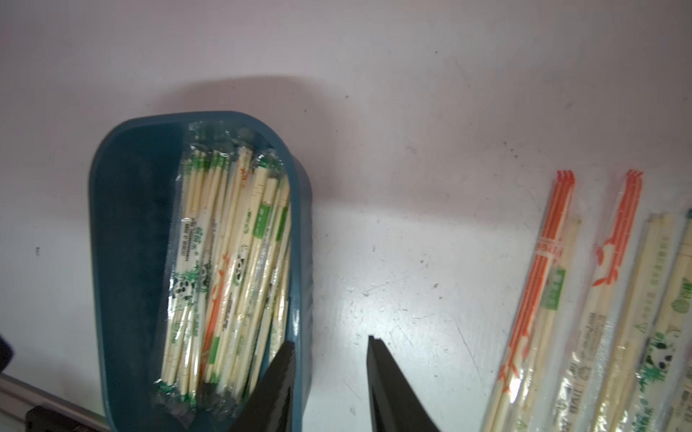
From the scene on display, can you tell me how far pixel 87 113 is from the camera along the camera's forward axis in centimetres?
25.3

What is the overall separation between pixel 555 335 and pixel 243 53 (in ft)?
1.045

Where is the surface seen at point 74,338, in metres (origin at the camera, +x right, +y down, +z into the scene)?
(-0.302, 0.133, 0.278)

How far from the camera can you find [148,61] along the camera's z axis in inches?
9.14

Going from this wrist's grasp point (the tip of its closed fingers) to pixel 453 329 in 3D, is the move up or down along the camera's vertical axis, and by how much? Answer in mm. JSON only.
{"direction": "down", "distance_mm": 32}

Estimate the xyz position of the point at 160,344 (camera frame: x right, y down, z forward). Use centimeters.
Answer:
(-16.4, 11.2, 22.5)

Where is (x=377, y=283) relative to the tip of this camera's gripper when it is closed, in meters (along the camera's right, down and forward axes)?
(0.032, 0.001, 0.102)

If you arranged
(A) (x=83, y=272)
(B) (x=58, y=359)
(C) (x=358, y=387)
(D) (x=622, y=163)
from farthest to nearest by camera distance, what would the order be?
1. (B) (x=58, y=359)
2. (A) (x=83, y=272)
3. (C) (x=358, y=387)
4. (D) (x=622, y=163)

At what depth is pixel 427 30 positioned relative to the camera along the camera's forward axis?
0.178m

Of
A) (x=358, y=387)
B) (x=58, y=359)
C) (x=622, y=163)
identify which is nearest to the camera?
(x=622, y=163)

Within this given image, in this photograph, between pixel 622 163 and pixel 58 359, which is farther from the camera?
pixel 58 359

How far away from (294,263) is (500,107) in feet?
0.569

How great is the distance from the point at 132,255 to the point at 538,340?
1.058 ft

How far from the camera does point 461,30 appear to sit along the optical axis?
0.173 m

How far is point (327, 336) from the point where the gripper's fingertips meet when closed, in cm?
12.3

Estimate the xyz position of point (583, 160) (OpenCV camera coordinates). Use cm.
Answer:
(16.6, -3.5, 16.2)

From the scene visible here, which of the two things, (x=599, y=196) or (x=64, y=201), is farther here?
(x=64, y=201)

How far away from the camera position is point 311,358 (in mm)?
212

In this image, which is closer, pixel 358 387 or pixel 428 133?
pixel 428 133

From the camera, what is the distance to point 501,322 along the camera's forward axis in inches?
7.05

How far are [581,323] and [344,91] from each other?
23.2cm

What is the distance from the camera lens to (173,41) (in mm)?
225

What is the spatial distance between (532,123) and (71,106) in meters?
0.431

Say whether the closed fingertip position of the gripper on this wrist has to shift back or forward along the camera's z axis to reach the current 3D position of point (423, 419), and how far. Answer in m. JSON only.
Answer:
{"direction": "back", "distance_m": 0.034}

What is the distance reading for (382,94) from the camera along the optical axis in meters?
0.187

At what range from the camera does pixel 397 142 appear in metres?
0.186

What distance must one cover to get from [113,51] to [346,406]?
0.385 meters
